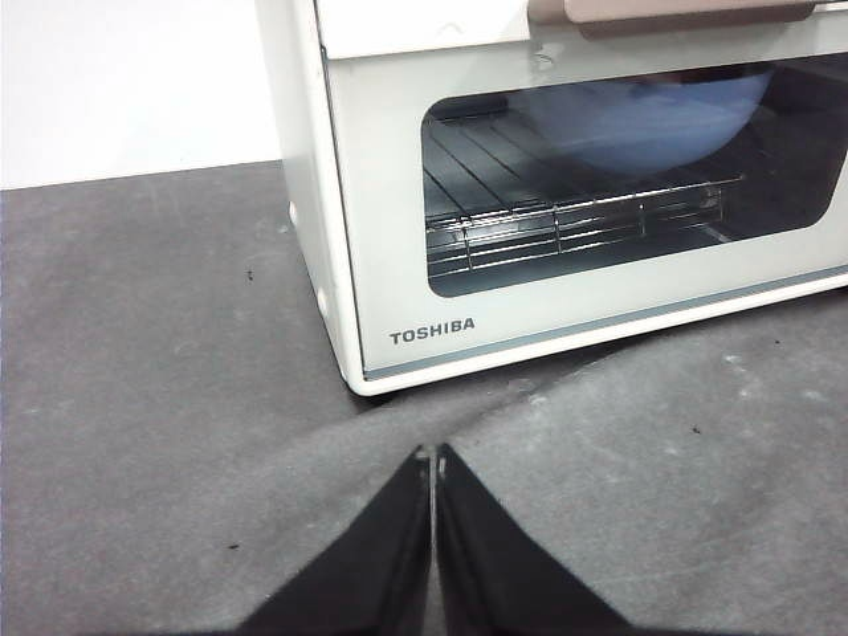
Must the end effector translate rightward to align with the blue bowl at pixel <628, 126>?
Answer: Yes.
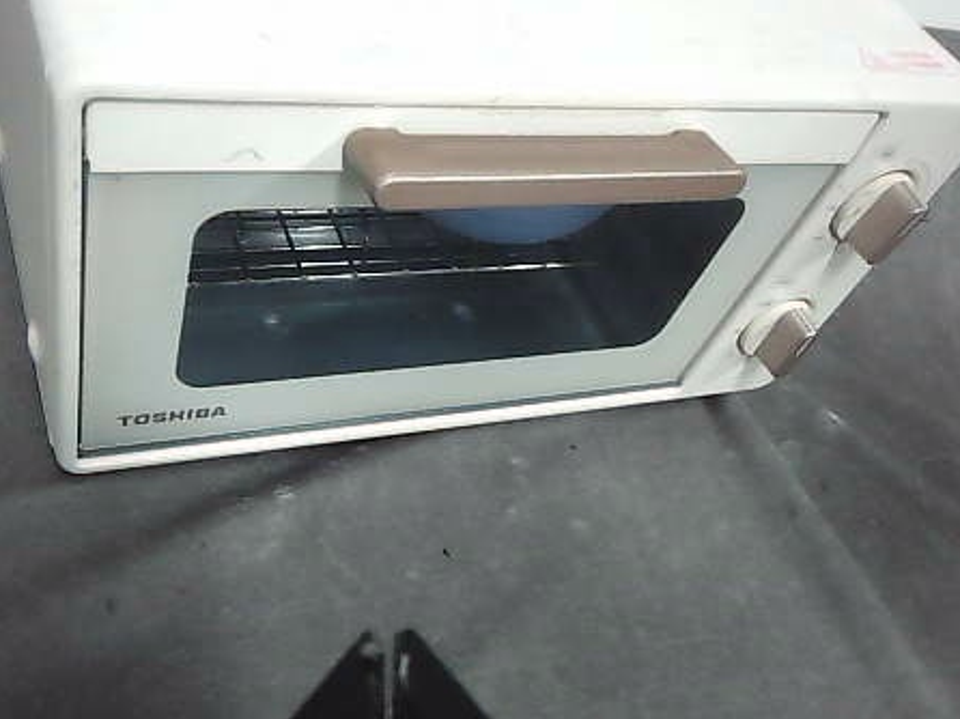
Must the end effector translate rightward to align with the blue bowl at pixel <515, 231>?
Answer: Yes.
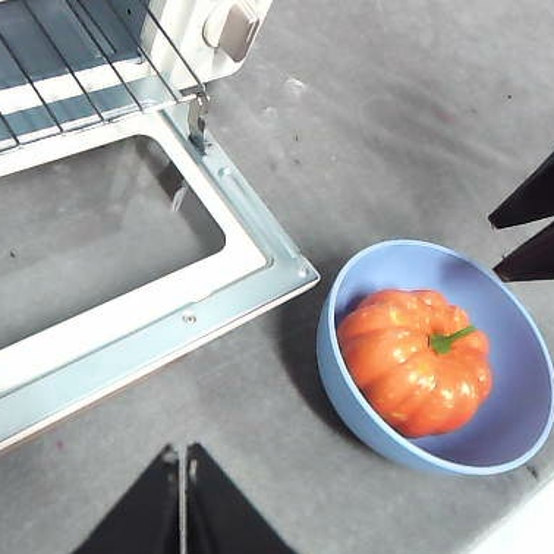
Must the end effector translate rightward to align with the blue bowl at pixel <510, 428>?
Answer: Yes.
